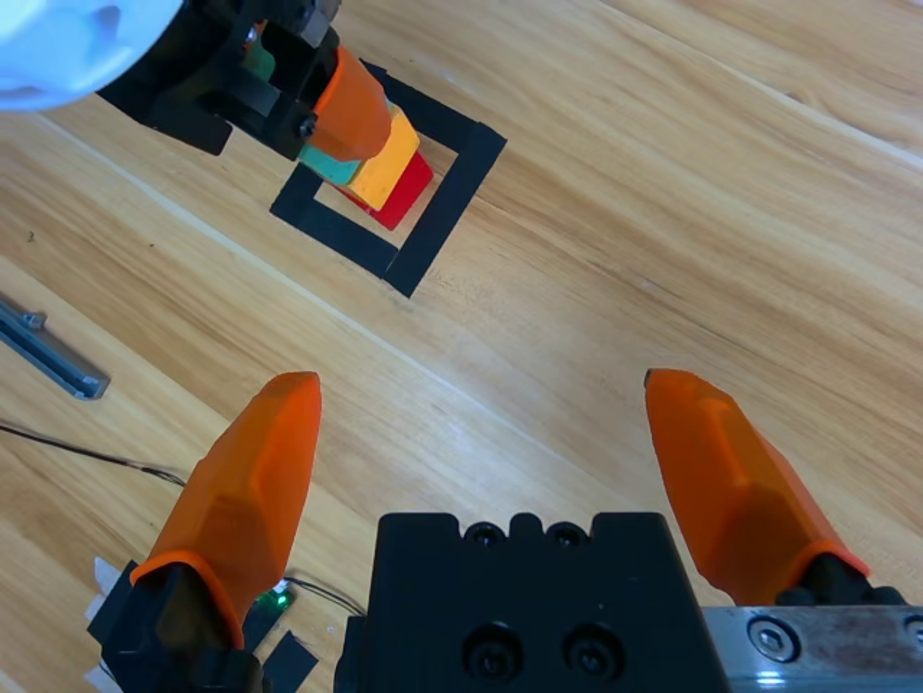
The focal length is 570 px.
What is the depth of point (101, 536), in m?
0.35
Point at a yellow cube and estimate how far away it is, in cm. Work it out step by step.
Pixel: (372, 184)
Opposite edges: (360, 199), (408, 120)
Span in pixels = sqrt((408 - 360)**2 + (199 - 120)**2) = 92 px
True span ~ 4.1 cm
Distance = focal length * true span / span in pixels = 570 * 4.1 / 92 = 25.4 cm
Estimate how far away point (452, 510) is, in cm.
31.1
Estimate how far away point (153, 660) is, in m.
0.07
